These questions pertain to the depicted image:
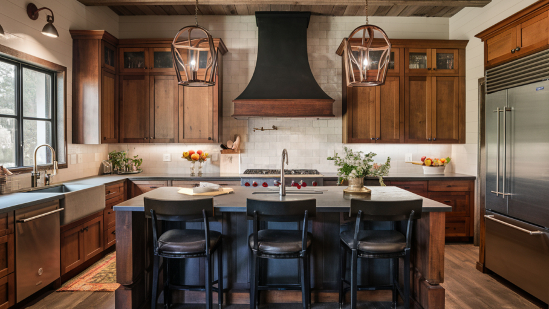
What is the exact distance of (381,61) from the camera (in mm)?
2066

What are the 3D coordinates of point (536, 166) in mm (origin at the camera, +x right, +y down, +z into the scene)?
(2212, 101, 2588)

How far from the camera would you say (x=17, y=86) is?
3.33m

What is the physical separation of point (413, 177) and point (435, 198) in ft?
1.31

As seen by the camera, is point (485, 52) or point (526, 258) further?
point (485, 52)

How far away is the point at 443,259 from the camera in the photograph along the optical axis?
225 cm

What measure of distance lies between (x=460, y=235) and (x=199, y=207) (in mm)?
3873

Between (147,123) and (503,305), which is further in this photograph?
(147,123)

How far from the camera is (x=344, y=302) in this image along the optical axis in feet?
8.46

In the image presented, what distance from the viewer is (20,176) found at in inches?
127

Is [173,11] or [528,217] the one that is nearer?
[528,217]

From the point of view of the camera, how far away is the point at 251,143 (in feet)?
16.5

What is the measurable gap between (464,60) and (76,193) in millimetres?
5248

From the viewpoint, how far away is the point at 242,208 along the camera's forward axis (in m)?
2.21

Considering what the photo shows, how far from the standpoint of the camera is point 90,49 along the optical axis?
410 centimetres

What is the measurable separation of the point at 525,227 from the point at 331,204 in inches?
73.7

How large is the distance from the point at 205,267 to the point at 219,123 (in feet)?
8.62

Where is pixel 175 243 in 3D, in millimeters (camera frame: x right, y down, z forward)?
(-673, 609, 2165)

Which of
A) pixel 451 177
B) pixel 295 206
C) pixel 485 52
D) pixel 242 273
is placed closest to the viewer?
pixel 295 206

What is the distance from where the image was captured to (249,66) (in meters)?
4.95

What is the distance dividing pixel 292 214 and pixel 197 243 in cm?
69

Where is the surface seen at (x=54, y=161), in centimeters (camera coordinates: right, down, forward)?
(-243, 7, 351)

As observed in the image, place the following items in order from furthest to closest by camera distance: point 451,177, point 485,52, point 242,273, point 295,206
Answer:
point 451,177 > point 485,52 > point 242,273 > point 295,206
